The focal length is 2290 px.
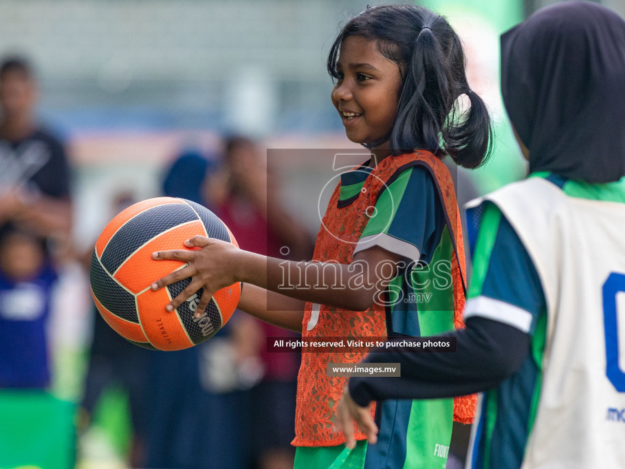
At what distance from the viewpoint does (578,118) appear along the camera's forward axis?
4.99m

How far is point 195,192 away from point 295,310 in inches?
294

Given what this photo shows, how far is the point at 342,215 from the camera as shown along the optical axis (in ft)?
18.1

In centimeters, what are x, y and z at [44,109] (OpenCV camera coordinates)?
(-356, -166, 3047)

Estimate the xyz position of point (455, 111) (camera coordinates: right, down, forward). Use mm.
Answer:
(350, -302, 5599)

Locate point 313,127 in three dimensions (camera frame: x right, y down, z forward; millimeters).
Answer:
(15, -1170, 25037)

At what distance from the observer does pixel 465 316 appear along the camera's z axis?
4758 mm

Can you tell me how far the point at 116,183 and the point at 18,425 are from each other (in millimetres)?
14745

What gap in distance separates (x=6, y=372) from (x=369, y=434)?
8391mm

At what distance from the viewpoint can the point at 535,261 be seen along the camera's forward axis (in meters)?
4.81

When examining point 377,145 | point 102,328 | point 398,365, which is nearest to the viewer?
point 398,365

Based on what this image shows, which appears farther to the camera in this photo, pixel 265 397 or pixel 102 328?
pixel 102 328

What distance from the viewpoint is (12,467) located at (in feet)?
39.0

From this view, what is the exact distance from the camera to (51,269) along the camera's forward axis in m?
13.3

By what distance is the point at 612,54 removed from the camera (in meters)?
4.97

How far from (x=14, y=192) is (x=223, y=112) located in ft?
50.5

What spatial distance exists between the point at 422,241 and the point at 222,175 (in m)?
8.88

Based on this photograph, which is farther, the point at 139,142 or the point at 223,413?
the point at 139,142

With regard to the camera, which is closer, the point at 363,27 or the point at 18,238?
the point at 363,27

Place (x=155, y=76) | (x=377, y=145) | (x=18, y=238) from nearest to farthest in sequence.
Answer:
(x=377, y=145)
(x=18, y=238)
(x=155, y=76)

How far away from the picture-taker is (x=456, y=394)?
184 inches

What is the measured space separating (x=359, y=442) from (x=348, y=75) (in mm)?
878

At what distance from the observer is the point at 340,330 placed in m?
5.42
